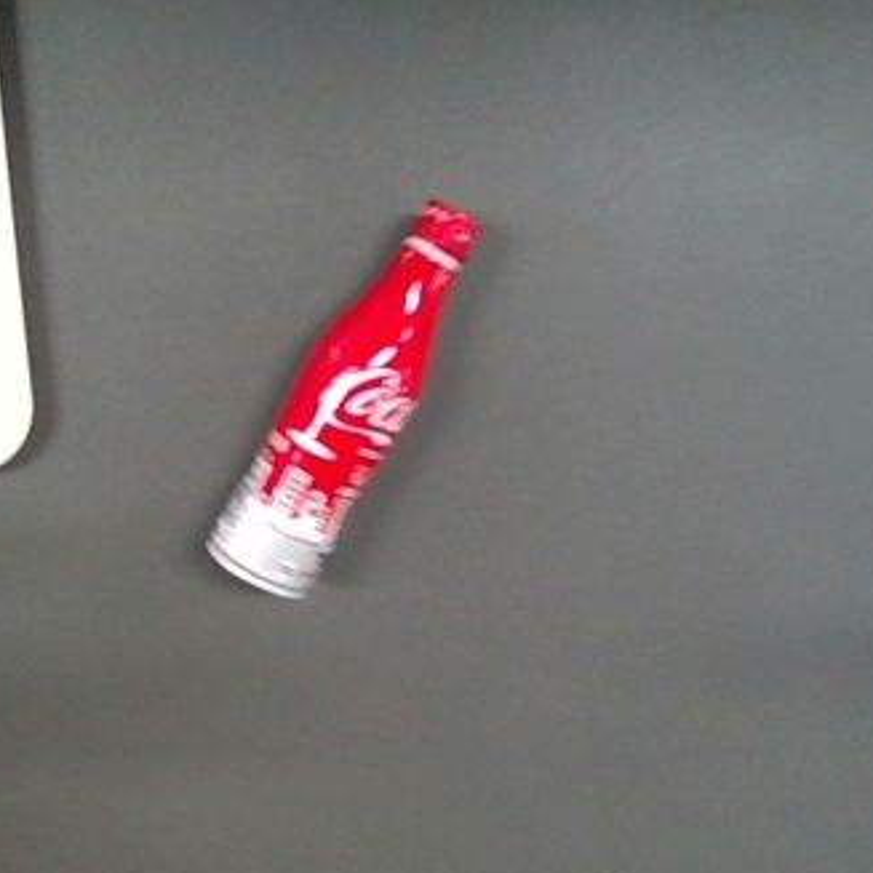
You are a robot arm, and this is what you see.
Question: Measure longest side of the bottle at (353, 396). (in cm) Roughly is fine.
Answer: 19 centimeters

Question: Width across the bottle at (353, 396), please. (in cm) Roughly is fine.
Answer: 5 centimeters

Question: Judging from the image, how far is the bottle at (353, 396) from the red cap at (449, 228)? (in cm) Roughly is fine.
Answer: 8 centimeters

